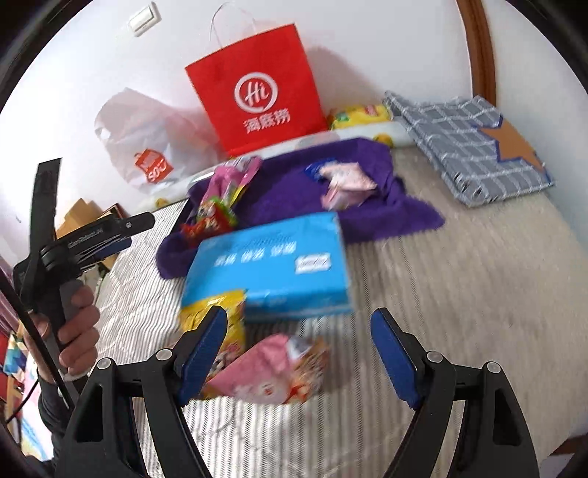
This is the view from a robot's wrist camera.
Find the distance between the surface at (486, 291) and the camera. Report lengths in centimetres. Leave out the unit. 16.5
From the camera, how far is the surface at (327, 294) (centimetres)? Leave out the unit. 16.6
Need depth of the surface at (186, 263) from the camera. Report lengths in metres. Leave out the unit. 0.277
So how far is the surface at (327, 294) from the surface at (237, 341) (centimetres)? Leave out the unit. 7.8
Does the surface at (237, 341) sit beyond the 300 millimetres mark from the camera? Nope
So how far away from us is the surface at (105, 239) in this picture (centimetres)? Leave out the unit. 13.7
